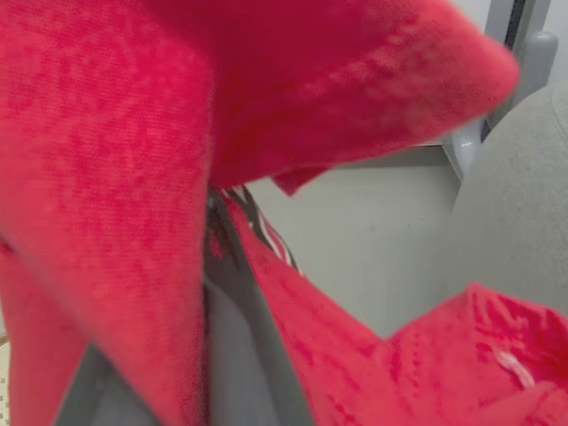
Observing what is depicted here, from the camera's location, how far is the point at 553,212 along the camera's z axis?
0.341m

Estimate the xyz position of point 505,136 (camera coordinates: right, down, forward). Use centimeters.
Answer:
(18.6, -6.6, 42.9)

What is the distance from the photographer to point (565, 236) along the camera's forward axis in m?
0.325

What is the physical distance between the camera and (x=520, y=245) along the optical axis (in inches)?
14.39

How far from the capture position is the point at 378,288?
2.235ft

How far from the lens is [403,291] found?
676mm

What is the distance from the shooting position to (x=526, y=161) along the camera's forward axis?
38.4 centimetres

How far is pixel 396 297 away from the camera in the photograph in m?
0.670

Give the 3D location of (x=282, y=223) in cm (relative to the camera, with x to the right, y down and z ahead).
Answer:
(-0.5, 1.6, 76.9)

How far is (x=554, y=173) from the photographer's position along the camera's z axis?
35.5cm

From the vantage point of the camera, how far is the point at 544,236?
1.121ft

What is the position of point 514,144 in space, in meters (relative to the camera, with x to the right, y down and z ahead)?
(0.183, -0.056, 0.406)
